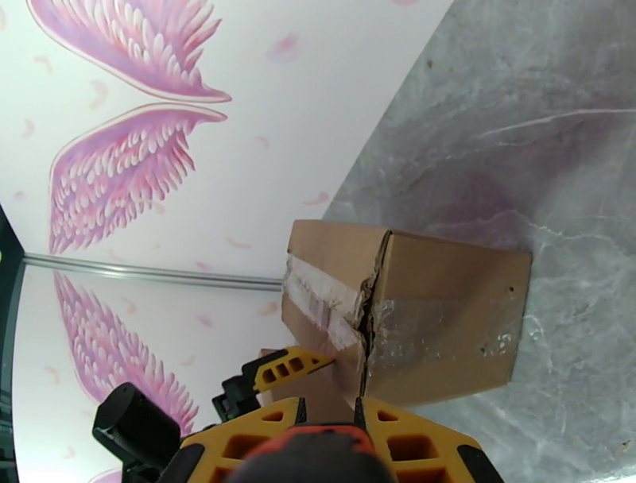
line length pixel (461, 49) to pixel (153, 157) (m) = 0.573
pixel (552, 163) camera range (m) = 0.246
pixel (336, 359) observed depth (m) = 0.250
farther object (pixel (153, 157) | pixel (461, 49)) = pixel (153, 157)
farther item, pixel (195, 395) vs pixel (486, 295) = pixel (195, 395)
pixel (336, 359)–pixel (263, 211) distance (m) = 0.563
